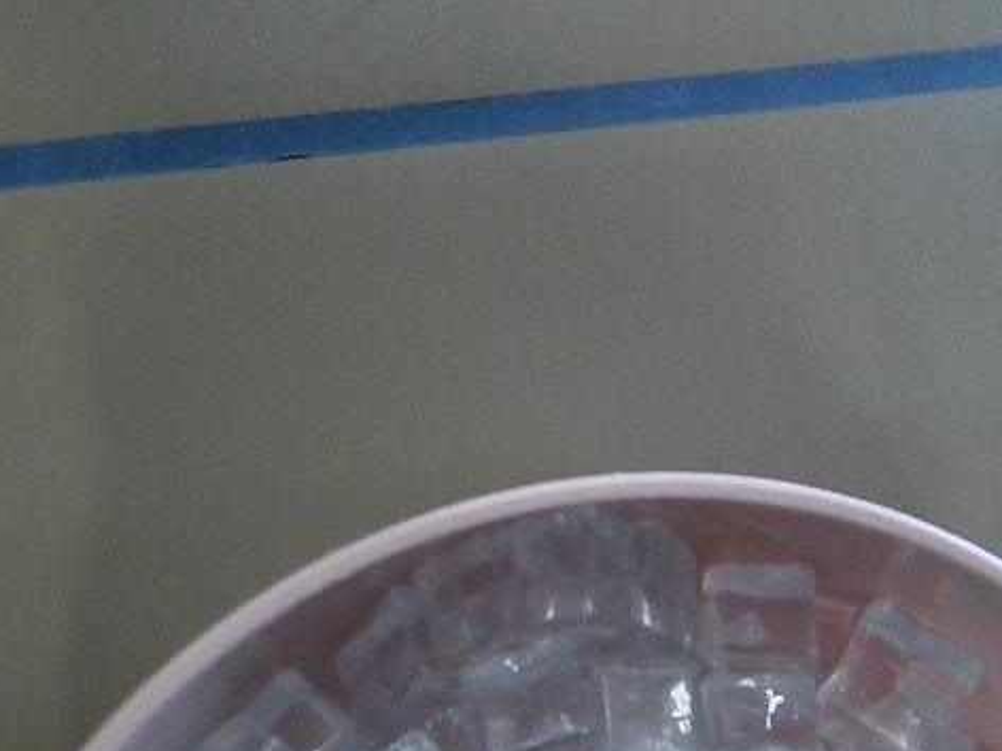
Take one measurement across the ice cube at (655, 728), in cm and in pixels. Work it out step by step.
True span ≈ 1.9 cm
Opposite edges: (601, 728), (701, 728)
Span in pixels = 701 − 601 = 100 px
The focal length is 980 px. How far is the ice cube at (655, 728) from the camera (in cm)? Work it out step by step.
Depth = focal length × true span / span in pixels = 980 × 1.9 / 100 = 18.6 cm
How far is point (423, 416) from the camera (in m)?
0.232
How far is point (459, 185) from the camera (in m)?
0.233
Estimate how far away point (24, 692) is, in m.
0.224
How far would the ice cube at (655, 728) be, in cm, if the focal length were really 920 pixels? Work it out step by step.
Depth = focal length × true span / span in pixels = 920 × 1.9 / 100 = 17.5 cm
